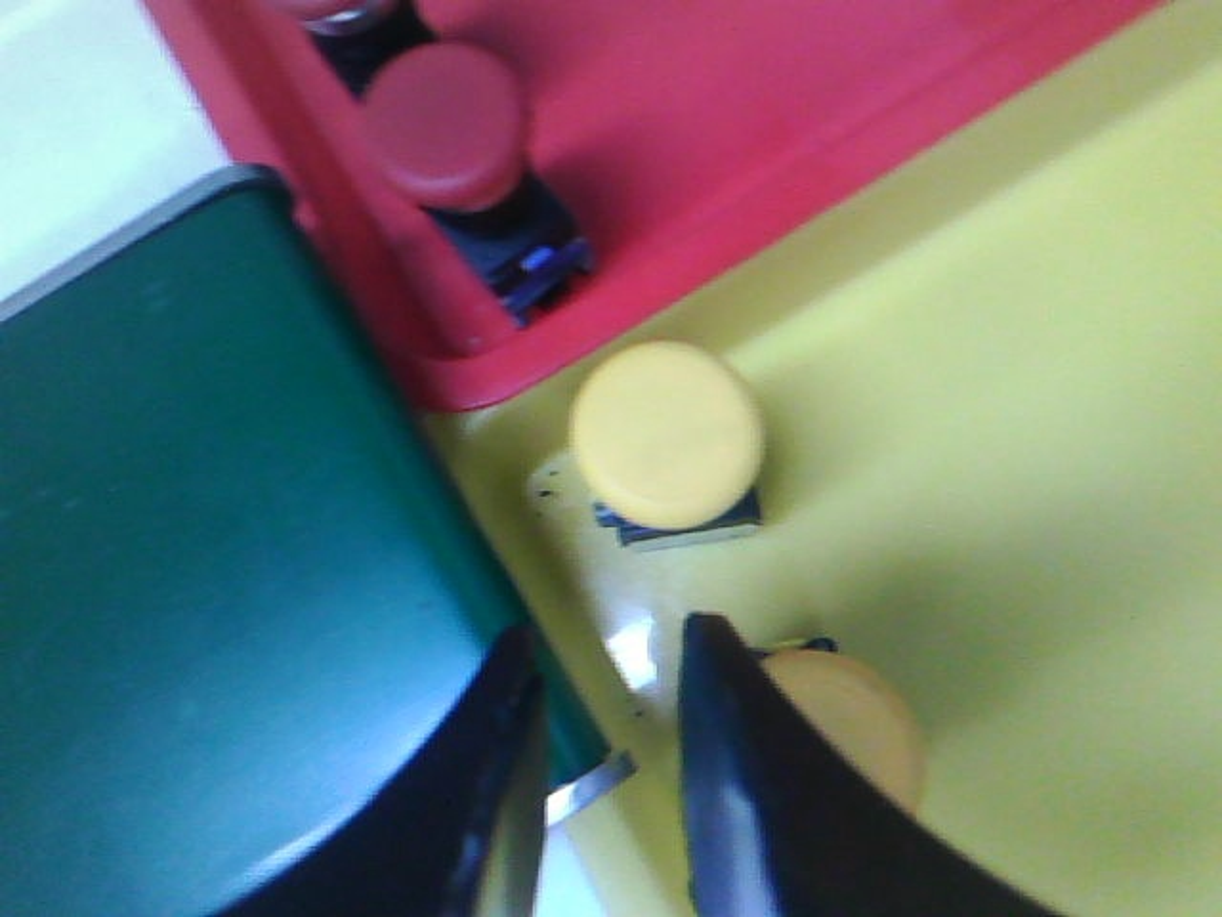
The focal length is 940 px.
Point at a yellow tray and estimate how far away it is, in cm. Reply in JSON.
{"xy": [978, 354], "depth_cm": 26.0}
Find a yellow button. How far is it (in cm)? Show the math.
Pixel: (663, 425)
Edge pixels: (618, 353), (716, 517)
Apparent size = √((716 − 618)² + (517 − 353)²) = 191 px
Real size ≈ 3.8 cm
Depth = focal length × real size ÷ apparent size = 940 × 3.8 ÷ 191 = 18.7 cm
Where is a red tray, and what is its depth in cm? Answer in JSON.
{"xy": [701, 125], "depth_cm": 28.2}
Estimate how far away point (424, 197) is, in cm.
20.6
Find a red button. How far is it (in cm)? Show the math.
Pixel: (443, 106)
Edge pixels: (445, 42), (445, 209)
Apparent size = 209 − 42 = 167 px
Real size ≈ 3.7 cm
Depth = focal length × real size ÷ apparent size = 940 × 3.7 ÷ 167 = 20.8 cm
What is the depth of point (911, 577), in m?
0.25
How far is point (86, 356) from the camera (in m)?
0.21
